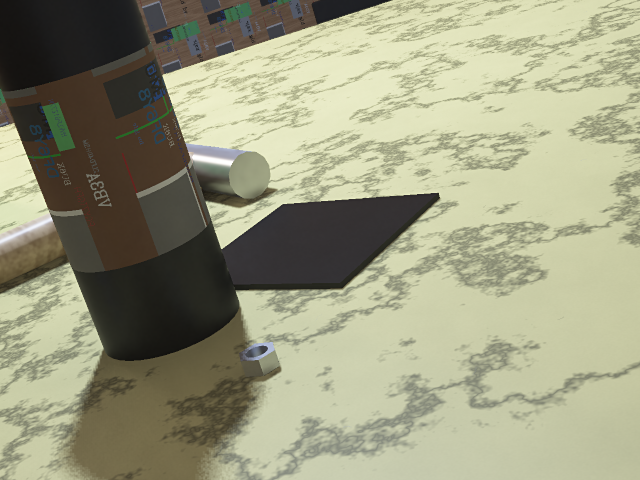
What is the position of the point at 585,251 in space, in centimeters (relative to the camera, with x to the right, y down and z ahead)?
(10.0, 0.4, 39.0)

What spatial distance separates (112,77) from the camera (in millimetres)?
379

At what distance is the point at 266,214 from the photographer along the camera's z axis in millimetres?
547

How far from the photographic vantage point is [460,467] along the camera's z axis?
28.2 centimetres

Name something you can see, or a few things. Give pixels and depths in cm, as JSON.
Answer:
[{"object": "tile", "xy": [319, 241], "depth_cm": 47.6}]

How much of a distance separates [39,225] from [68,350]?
0.140m

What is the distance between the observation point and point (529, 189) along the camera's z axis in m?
0.469

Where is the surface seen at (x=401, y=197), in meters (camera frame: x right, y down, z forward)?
(0.040, -0.021, 0.501)

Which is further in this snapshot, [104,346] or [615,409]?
[104,346]

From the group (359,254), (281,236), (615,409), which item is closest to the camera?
(615,409)

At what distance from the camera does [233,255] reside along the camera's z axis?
49.2cm

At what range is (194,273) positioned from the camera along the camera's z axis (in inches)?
16.11

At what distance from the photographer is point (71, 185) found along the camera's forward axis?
0.389 metres

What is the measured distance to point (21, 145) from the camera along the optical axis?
3.168ft

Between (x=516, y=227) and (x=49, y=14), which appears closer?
(x=49, y=14)

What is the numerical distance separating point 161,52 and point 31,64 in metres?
2.612

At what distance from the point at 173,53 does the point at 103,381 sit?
2.619 meters

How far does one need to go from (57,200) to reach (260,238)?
0.130m
